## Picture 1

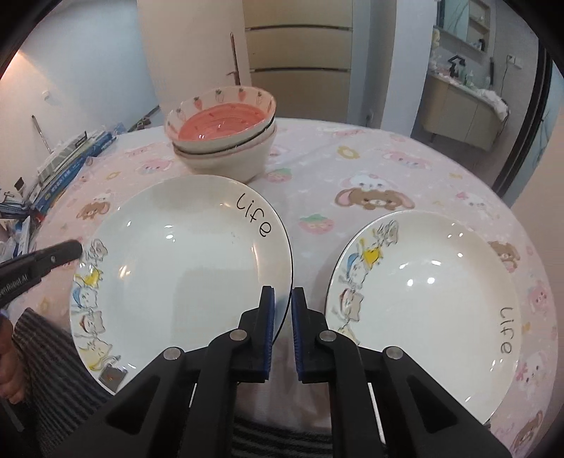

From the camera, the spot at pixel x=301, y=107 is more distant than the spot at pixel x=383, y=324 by 0.883 m.
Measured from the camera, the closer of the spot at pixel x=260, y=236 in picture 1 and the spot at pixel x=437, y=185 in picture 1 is the spot at pixel x=260, y=236 in picture 1.
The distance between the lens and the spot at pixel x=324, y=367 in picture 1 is 0.064 m.
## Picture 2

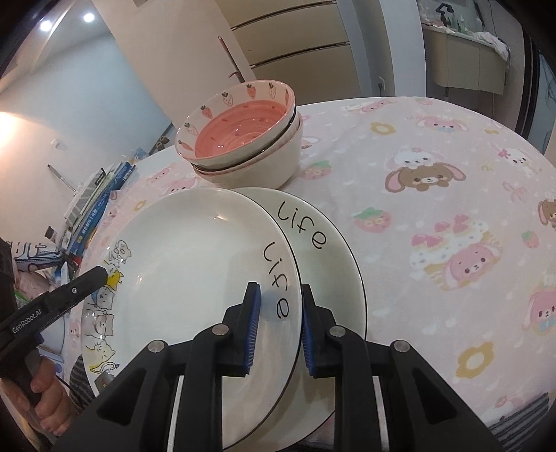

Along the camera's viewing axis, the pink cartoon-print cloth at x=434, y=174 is 0.170 m out.
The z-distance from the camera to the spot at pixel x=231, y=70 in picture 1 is 1.049 m.
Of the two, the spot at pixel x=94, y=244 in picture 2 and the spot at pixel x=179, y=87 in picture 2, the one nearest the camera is the spot at pixel x=94, y=244 in picture 2.
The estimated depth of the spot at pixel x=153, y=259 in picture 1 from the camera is 0.179 m.
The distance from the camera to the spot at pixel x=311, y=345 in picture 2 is 0.073 m.
